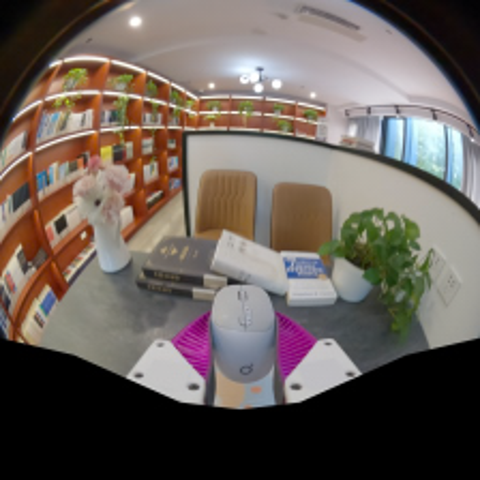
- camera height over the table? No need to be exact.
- ~38 centimetres
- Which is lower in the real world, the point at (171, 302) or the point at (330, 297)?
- the point at (171, 302)
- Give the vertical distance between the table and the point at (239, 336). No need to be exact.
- ~26 centimetres
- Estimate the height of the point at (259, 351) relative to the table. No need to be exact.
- ~25 centimetres
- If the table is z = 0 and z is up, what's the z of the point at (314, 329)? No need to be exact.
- ~0 centimetres
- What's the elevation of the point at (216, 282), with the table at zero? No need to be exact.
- ~5 centimetres
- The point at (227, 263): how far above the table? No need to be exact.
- ~10 centimetres
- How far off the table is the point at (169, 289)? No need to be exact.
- ~2 centimetres
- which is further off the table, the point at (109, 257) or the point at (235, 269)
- the point at (235, 269)
